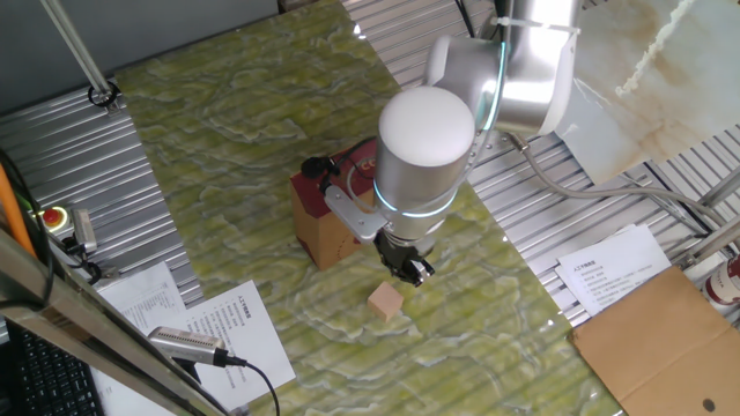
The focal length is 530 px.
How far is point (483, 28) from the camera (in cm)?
102.8
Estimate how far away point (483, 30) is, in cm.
102.5
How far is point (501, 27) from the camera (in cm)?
97.6
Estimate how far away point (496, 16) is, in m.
0.99
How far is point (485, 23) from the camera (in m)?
1.03
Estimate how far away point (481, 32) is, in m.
1.03
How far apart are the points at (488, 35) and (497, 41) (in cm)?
2.4
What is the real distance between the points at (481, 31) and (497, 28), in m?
0.06
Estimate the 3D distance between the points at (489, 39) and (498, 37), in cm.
2.3
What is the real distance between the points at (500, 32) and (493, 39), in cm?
2.2
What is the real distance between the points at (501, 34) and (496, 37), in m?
0.01
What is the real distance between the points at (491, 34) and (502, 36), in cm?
2.4
